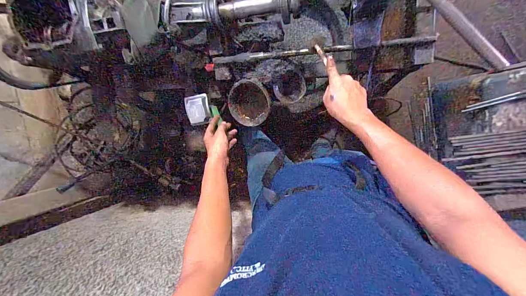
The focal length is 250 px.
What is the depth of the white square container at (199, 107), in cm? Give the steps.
Opposite edges: (195, 95), (201, 124)
Physical size ≈ 9.2 cm
Apparent size = √((201 − 195)² + (124 − 95)²) = 30 px
Depth = focal length × physical size / apparent size = 250 × 9.2 / 30 = 76.7 cm
